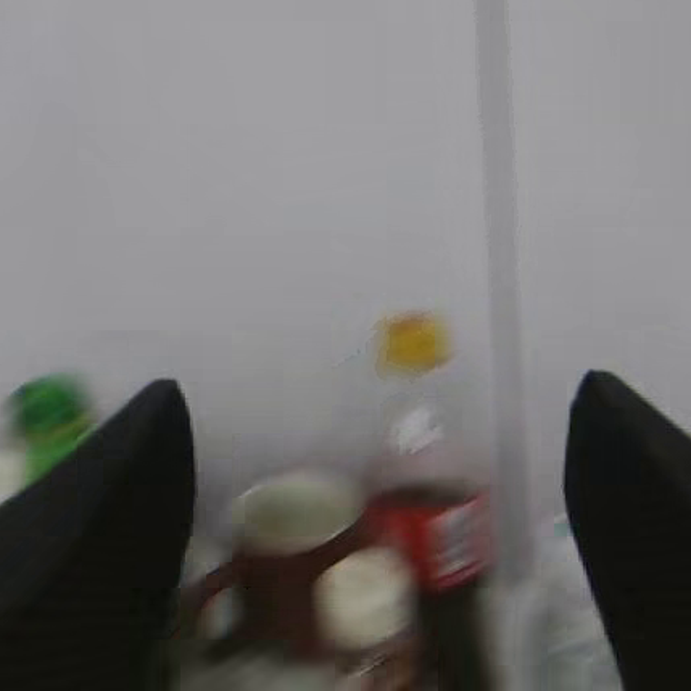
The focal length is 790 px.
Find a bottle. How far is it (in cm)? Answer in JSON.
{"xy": [427, 504], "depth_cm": 44.5}
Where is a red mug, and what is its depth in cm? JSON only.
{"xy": [298, 522], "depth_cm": 44.1}
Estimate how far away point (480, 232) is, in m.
0.471
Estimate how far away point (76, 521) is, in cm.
8.2
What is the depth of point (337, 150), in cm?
48.0
